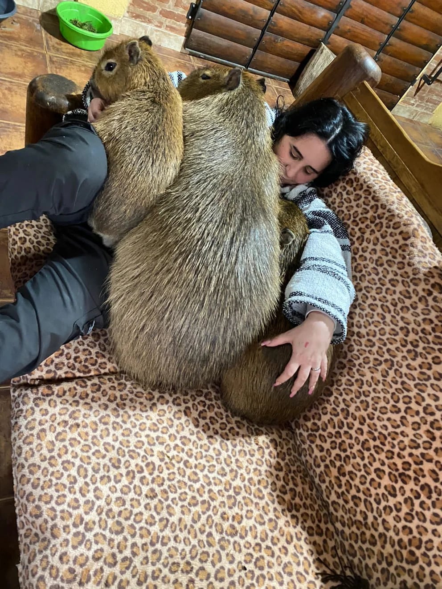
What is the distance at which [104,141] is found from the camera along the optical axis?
3.51 ft

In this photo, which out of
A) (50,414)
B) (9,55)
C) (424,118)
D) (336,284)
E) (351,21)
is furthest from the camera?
(424,118)

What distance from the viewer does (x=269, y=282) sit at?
1106mm

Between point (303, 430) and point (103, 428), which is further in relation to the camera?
point (303, 430)

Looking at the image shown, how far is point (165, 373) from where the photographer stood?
1.06 metres

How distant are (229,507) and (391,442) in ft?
1.53

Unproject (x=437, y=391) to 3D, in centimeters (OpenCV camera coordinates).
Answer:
(58, 26, 103)

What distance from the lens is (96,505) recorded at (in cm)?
90

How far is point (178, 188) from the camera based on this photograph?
1088mm

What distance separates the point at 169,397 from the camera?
1135 millimetres

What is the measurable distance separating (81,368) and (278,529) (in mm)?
684

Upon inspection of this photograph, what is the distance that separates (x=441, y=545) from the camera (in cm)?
91

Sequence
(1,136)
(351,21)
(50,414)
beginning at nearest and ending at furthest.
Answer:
(50,414) < (1,136) < (351,21)

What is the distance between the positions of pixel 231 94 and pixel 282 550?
4.34 feet

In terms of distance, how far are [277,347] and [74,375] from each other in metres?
0.58

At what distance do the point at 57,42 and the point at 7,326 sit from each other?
2.63 m

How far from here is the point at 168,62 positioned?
318 cm

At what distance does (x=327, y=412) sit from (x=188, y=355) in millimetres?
481

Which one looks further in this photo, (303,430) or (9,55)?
(9,55)

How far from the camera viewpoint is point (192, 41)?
3.32m

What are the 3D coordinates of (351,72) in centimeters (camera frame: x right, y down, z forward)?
(50, -85, 149)

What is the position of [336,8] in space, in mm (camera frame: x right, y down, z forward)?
(1045, -2596, 3531)

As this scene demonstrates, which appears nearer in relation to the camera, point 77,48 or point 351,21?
point 77,48
